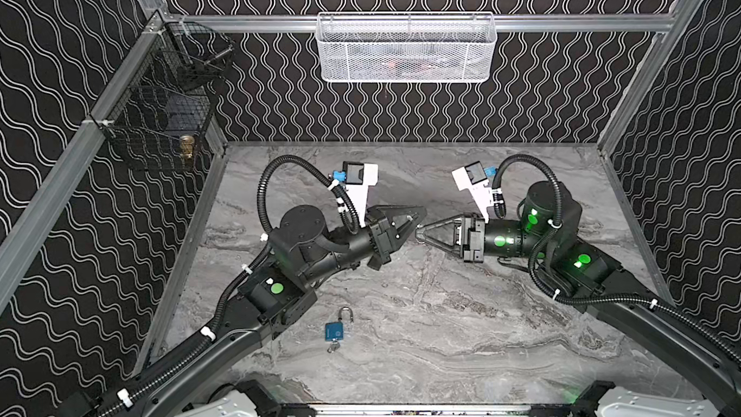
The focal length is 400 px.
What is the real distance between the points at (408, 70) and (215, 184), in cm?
63.8
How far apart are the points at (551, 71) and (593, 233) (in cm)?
43.6
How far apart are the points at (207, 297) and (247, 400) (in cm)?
34.6
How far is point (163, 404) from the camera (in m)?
0.42
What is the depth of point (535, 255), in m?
0.56
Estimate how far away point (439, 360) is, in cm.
84.1
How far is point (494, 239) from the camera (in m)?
0.59
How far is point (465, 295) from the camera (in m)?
0.93
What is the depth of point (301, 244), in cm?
49.0
